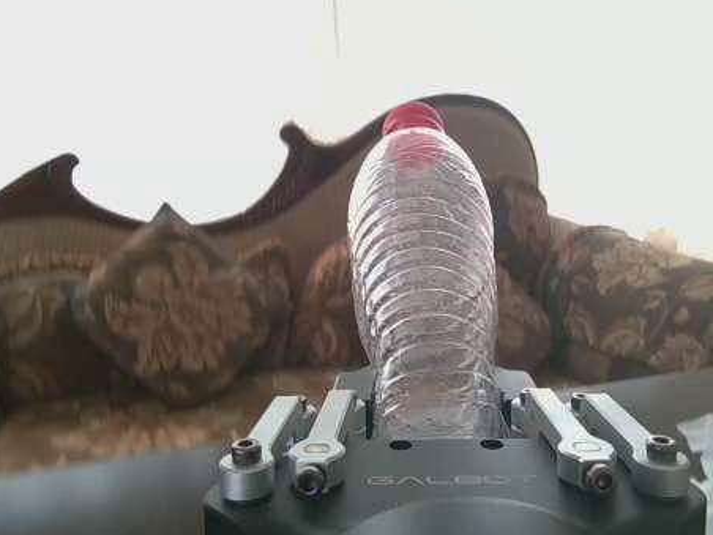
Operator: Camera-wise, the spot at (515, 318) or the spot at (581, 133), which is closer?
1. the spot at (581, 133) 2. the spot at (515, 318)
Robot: 2
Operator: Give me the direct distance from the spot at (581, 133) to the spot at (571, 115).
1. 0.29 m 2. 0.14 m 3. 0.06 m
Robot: 3
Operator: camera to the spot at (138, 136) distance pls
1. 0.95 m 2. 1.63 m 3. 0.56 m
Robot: 2
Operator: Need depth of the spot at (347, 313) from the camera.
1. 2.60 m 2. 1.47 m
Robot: 2
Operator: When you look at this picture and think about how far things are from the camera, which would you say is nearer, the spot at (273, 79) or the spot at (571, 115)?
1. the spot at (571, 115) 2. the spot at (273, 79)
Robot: 2
